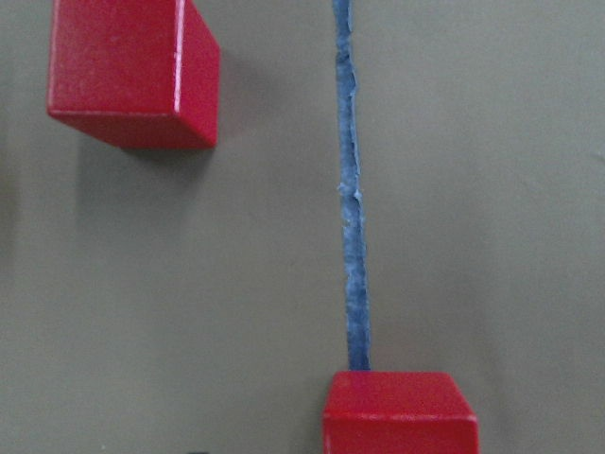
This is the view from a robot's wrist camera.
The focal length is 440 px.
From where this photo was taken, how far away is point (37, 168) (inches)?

8.3

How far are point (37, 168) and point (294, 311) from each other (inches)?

5.6

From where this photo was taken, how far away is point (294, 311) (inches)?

7.8

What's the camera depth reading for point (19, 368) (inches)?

8.2

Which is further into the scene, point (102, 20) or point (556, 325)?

point (556, 325)

